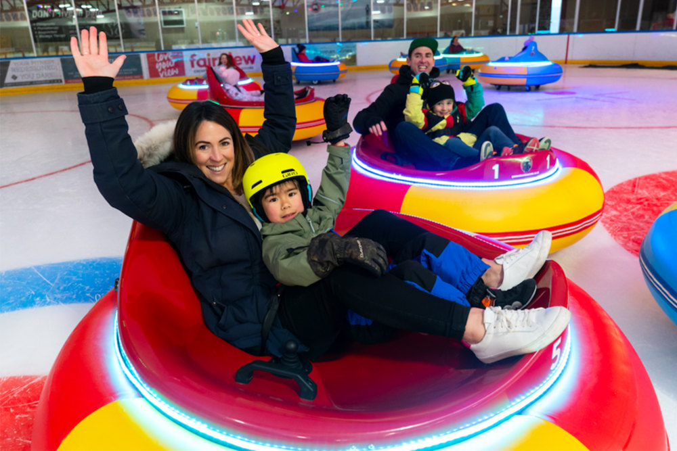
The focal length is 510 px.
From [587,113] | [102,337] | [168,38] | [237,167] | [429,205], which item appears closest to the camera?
[102,337]

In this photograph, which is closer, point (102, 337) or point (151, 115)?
point (102, 337)

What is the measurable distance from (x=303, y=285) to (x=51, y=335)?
3.89 ft

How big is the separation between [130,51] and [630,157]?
10572 millimetres

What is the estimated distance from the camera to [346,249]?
1078 mm

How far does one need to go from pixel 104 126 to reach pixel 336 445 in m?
0.79

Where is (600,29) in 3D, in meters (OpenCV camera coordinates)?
(6.22, -4.67, 12.16)

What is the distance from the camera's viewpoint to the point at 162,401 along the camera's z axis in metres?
0.93

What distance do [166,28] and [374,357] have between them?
12.2m

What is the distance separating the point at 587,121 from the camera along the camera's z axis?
5.20 metres

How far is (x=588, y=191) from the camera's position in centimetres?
225

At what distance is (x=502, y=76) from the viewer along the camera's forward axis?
295 inches

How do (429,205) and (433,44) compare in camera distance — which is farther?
(433,44)

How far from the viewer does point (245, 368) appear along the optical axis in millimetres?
1017

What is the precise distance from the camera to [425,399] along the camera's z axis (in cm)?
101

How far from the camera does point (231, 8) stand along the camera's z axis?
11984 millimetres

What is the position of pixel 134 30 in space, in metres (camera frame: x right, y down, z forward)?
(-4.61, -4.42, 11.55)

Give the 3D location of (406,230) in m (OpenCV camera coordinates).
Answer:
(0.19, 0.02, 1.45)

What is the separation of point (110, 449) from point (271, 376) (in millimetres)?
326

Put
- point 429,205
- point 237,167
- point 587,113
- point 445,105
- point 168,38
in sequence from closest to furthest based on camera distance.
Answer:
point 237,167 < point 429,205 < point 445,105 < point 587,113 < point 168,38

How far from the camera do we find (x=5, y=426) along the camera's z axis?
55.5 inches

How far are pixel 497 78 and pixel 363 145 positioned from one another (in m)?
5.57

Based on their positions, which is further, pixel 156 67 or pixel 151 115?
pixel 156 67
